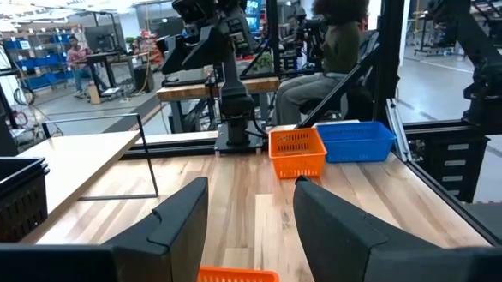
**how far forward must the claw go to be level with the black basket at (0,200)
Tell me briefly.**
About 10.9 cm, forward only.

